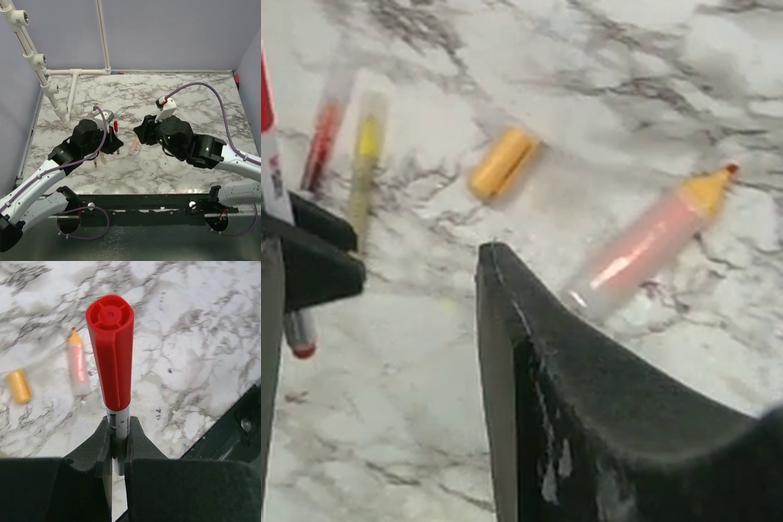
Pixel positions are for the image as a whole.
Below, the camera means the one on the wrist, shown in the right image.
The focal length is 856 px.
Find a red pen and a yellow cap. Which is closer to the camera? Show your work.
Red pen: pixel (325, 144), depth: about 50.9 cm
Yellow cap: pixel (505, 161), depth: about 44.7 cm
Compare the depths: 44.7 < 50.9
Answer: yellow cap
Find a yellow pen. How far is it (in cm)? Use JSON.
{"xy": [364, 160], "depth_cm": 49.5}
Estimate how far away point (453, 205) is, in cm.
47.0
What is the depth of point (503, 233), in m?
0.455
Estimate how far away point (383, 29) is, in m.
0.523
